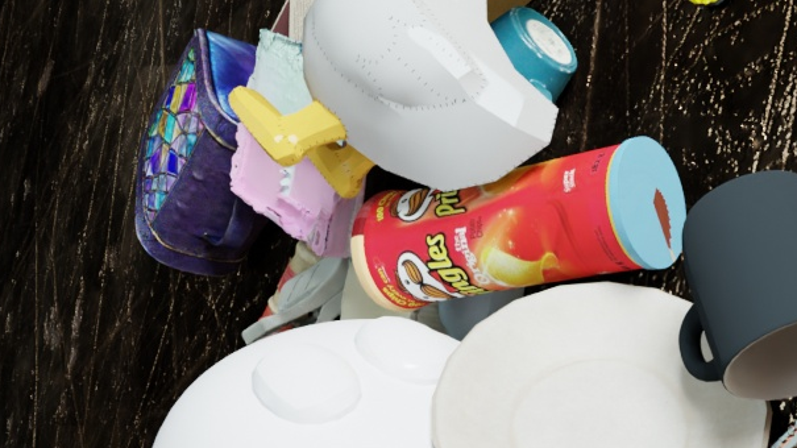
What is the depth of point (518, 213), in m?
0.75
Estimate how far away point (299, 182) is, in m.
1.02
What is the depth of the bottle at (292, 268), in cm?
116.0
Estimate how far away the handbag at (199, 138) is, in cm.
125.9
